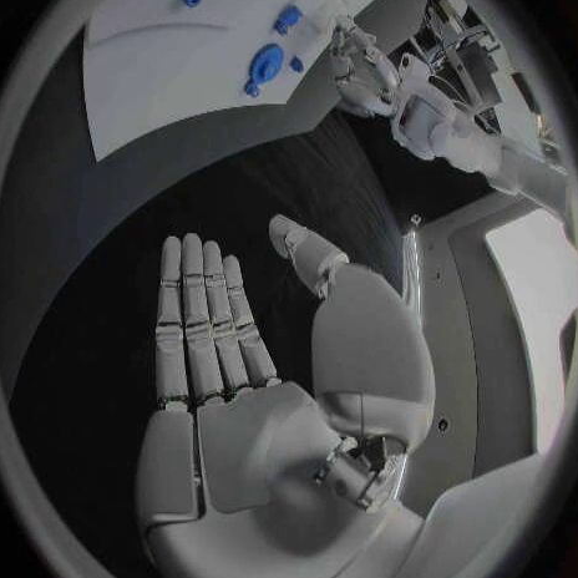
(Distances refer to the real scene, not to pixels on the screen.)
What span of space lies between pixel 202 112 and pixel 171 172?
0.10 meters

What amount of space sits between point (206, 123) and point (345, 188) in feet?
5.09

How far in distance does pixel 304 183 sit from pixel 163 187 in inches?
37.97

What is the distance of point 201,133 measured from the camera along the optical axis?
21.1 cm

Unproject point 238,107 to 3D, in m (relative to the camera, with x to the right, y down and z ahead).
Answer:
(-0.089, -0.264, 0.225)

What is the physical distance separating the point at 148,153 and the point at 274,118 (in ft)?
1.13

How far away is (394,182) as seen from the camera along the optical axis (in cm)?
234.4

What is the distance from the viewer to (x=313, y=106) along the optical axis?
447mm

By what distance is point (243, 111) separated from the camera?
0.810 ft

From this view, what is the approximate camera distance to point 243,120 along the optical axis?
27.2 cm

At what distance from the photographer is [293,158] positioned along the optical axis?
1.00 meters

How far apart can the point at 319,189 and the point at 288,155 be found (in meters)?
0.31

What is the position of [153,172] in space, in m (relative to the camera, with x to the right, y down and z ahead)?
(-0.210, -0.147, 0.184)

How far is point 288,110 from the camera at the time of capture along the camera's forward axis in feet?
1.20

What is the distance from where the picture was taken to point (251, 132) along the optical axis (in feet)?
1.11

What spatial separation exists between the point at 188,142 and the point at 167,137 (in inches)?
2.03

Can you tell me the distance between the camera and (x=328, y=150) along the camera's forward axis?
136.9 centimetres

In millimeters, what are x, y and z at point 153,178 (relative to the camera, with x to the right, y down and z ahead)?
(-218, -144, 193)
